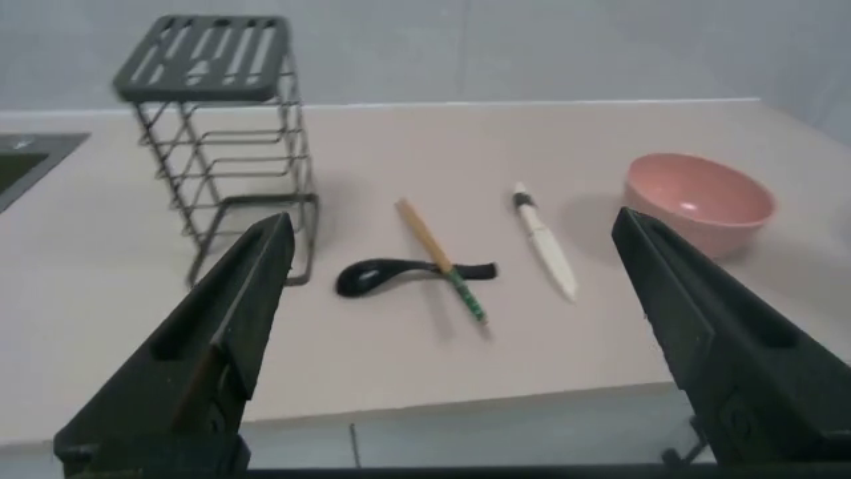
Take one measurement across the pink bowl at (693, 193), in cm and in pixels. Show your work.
Physical size ≈ 15.2 cm
Endpoints: (637, 158), (756, 234)
Apparent size = sqrt((756 - 637)^2 + (234 - 158)^2) = 141 px
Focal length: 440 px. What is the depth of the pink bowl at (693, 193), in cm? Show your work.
Depth = focal length * physical size / apparent size = 440 * 15.2 / 141 = 47.4 cm
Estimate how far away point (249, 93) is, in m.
0.312
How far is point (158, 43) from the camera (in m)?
0.335
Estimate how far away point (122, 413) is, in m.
0.067
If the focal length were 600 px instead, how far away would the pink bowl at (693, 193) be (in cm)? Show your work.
Depth = focal length * physical size / apparent size = 600 * 15.2 / 141 = 64.7 cm
